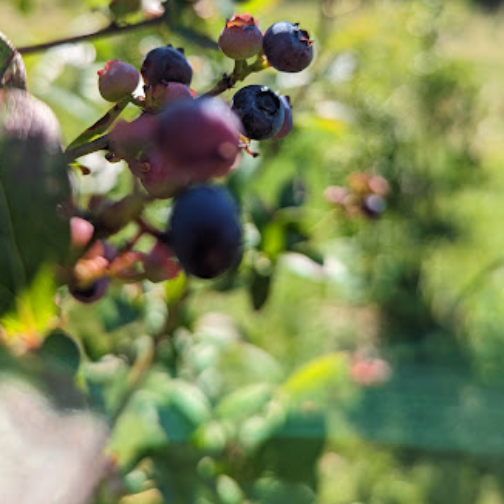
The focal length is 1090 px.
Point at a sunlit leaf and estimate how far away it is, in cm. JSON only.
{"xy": [2, 206], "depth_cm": 15.2}
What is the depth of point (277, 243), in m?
0.319
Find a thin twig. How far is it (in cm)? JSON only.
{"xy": [91, 36], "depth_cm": 26.4}
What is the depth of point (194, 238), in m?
0.159
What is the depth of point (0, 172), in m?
0.153
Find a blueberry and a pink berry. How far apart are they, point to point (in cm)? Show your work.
Blueberry: pixel (206, 231), depth ~ 15.9 cm
Pink berry: pixel (200, 138), depth ~ 15.4 cm
Offset in the image plane ~ 1.4 cm
Depth offset = 15.9 - 15.4 = 0.5 cm
Straight-line distance = sqrt(offset in the image plane**2 + depth offset**2) = sqrt(1.4**2 + 0.5**2) = 1.5 cm
